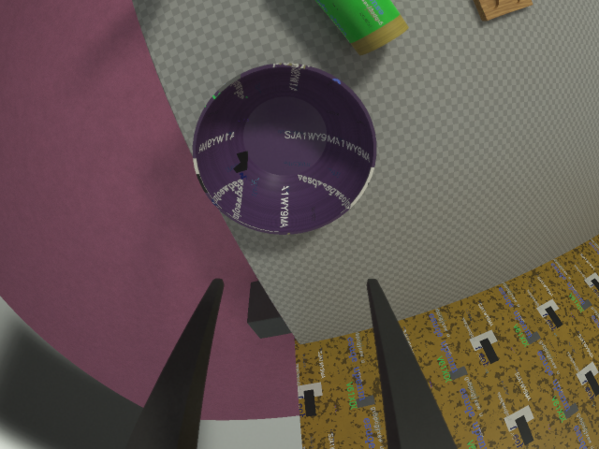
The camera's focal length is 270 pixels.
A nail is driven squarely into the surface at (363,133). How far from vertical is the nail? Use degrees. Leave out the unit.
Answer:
73
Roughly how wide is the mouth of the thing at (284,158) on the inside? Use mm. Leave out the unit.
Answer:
162
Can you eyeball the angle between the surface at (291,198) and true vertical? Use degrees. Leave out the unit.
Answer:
35
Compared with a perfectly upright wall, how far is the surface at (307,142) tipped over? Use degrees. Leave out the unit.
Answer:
90
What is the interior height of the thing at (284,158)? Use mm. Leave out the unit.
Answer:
64
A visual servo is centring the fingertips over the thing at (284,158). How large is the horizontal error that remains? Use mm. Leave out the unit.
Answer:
25
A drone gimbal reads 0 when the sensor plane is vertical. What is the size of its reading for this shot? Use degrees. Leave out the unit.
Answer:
55
